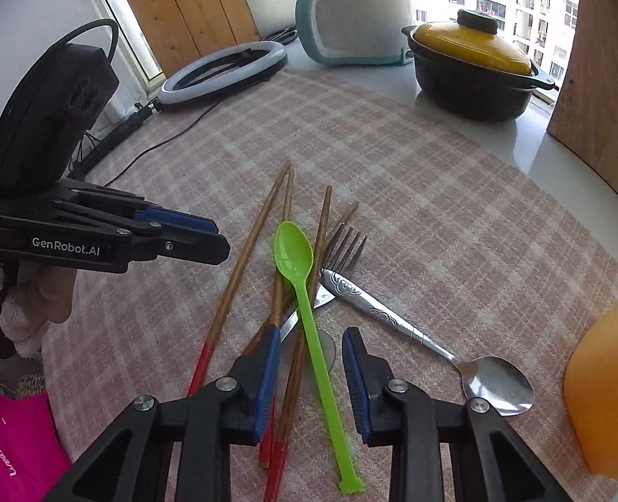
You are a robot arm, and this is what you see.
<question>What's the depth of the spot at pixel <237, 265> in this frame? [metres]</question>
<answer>0.20 m</answer>
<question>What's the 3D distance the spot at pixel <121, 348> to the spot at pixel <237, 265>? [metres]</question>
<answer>0.13 m</answer>
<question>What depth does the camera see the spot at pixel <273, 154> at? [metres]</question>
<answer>0.26 m</answer>
